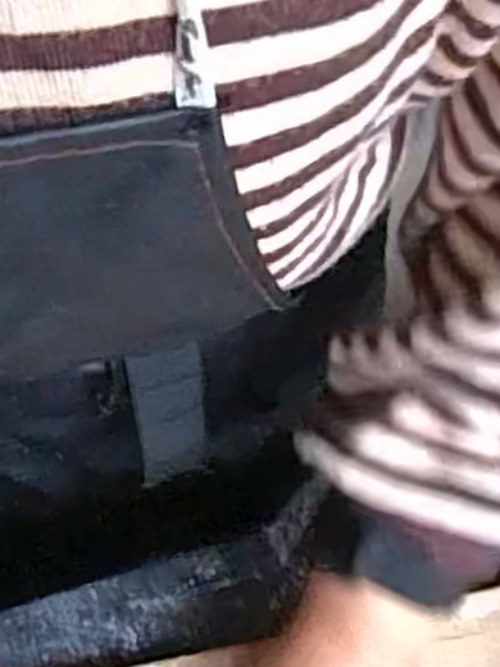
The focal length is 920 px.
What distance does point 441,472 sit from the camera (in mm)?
331

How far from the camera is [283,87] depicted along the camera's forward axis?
0.199 metres

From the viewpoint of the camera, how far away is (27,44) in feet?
0.584

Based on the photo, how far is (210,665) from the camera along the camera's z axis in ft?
1.459

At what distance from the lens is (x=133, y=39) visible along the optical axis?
0.589 feet

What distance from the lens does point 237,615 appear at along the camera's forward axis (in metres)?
0.472

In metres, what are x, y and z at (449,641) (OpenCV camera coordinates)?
(0.099, 0.154, 0.457)

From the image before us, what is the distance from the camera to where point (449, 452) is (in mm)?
333

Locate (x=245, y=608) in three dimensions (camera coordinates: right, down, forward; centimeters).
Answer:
(-0.3, 14.4, 47.3)

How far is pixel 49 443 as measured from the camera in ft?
1.638

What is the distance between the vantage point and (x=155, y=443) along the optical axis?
0.401 meters
